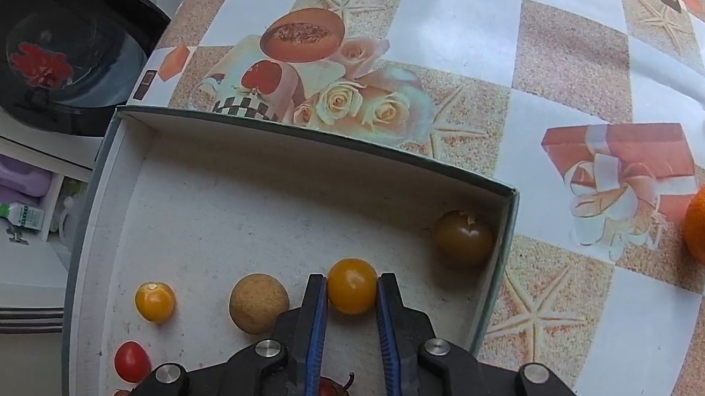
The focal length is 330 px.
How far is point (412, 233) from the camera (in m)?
0.13
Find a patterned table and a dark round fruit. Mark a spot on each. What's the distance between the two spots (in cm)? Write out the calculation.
Patterned table: pixel (465, 24), depth ≈ 14.3 cm
Dark round fruit: pixel (464, 240), depth ≈ 10.6 cm
Difference in the image plane ≈ 10.5 cm
Depth difference = 14.3 − 10.6 = 3.7 cm
Total distance = √(difference in the image plane² + depth difference²) = √(10.5² + 3.7²) = 11.1 cm
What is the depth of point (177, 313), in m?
0.15
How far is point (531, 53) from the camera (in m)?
0.13
